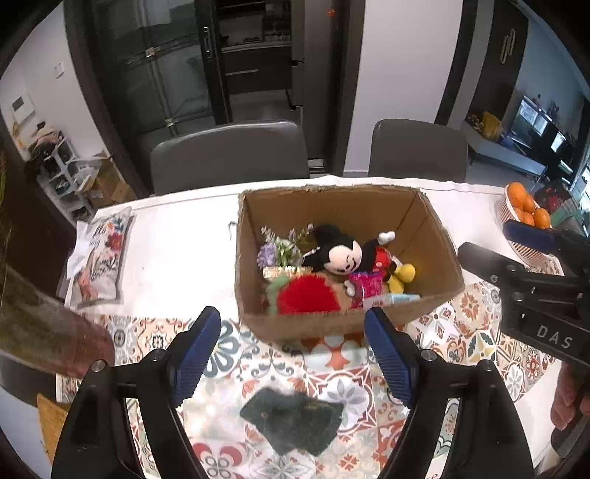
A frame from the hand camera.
[request] Looking at this photo, what's the depth of the spot at pixel (393, 401)?
[reply] 25.3 cm from the camera.
[request] the spot at pixel (274, 266) or the spot at pixel (433, 372) nearer to camera
[reply] It looks like the spot at pixel (433, 372) is nearer.
[request] Say whether the Mickey Mouse plush is located less than 54 cm from the camera that shot this. Yes or no?
[reply] Yes.
